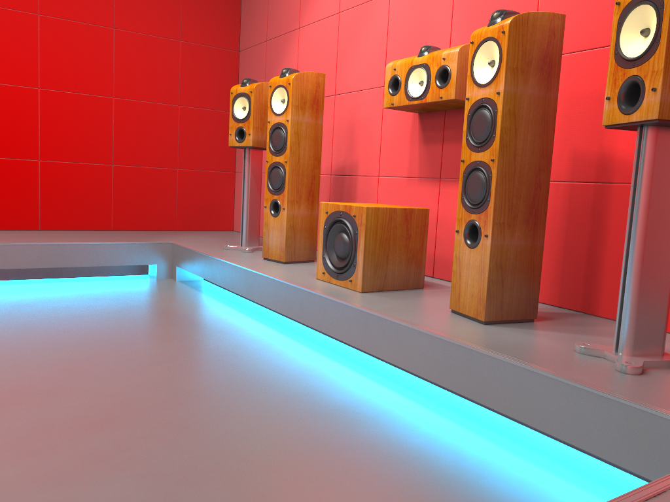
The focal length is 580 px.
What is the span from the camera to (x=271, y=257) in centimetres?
321

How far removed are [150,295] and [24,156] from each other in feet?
5.26

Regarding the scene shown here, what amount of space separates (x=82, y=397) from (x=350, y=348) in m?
1.09

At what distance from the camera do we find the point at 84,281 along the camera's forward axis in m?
3.67

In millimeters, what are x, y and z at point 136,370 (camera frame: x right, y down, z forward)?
(-701, 424, 2049)

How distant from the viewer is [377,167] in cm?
330

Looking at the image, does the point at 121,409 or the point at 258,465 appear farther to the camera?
the point at 121,409

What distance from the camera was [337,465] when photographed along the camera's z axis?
1440mm

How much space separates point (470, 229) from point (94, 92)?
11.0ft

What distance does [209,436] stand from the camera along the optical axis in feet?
5.13

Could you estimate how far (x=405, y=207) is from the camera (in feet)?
8.21

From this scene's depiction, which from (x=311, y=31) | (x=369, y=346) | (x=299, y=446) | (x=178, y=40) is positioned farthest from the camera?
(x=178, y=40)

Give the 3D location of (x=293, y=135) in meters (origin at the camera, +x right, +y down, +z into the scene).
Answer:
(-0.22, -0.61, 3.07)

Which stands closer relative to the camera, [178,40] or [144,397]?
[144,397]

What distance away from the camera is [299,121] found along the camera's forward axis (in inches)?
121

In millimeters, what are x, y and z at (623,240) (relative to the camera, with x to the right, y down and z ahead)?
(1044, -39, 2101)

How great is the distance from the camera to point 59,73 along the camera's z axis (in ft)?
13.5

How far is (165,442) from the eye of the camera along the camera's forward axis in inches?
59.6

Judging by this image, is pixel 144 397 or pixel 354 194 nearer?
pixel 144 397

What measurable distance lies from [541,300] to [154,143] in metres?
3.29

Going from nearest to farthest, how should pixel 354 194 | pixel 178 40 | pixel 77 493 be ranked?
pixel 77 493 → pixel 354 194 → pixel 178 40

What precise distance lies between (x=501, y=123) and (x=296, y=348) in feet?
4.00

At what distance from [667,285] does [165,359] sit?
1.69 m
